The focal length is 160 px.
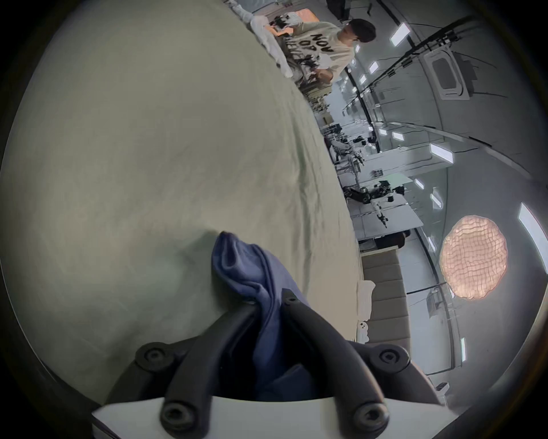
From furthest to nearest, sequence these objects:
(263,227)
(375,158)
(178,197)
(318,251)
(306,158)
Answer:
1. (375,158)
2. (306,158)
3. (318,251)
4. (263,227)
5. (178,197)

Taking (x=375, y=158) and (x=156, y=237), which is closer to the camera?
(x=156, y=237)

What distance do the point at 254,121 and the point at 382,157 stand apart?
639.6 cm

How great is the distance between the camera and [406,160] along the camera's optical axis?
445.6cm

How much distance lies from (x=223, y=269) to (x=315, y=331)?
5.9 centimetres

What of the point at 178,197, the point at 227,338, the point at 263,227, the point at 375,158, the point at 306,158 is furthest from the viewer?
the point at 375,158

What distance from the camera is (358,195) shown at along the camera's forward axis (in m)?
2.667

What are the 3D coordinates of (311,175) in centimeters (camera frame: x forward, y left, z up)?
(33.4, -7.9, 9.5)

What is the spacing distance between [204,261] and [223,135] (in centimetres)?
10.2

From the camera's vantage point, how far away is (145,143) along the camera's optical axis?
6.2 centimetres

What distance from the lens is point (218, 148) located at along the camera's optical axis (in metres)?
0.113

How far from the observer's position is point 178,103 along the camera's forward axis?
8.2 centimetres

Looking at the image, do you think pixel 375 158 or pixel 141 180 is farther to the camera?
pixel 375 158

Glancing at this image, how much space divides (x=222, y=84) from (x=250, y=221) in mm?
152

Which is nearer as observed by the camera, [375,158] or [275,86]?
[275,86]

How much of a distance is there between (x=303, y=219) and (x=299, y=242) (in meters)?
0.046

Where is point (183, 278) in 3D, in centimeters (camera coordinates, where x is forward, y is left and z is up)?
(7.1, 4.7, -3.0)

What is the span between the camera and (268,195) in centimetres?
16.3

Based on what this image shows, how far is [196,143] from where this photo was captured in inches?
3.73

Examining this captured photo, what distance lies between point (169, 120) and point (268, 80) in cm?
31.2

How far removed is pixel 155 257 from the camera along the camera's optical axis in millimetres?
62

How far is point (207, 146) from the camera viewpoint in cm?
10.4

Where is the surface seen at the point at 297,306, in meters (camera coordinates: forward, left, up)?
(0.082, -0.013, -0.049)
